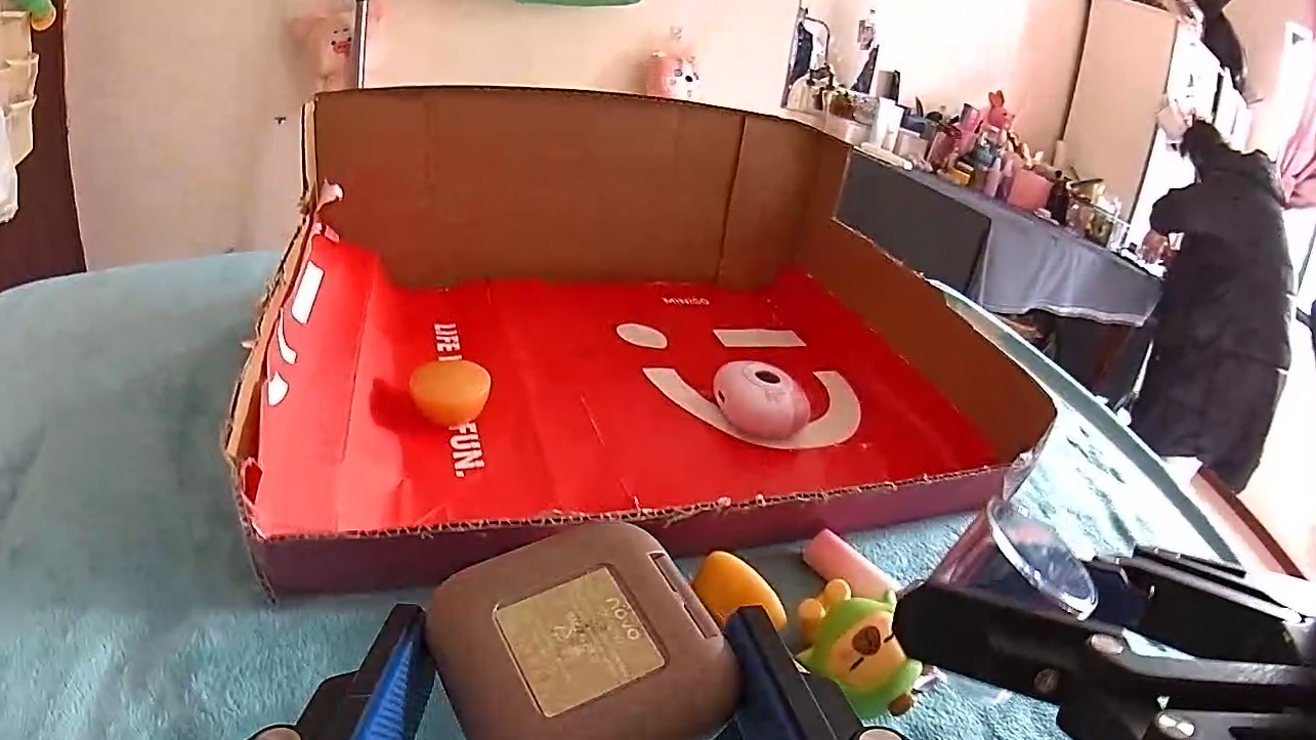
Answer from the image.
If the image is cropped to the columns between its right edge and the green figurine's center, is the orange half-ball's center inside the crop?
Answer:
no
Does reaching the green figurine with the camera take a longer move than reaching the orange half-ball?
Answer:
no
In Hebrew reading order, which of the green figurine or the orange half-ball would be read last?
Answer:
the orange half-ball
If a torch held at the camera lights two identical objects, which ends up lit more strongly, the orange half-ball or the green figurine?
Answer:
the green figurine
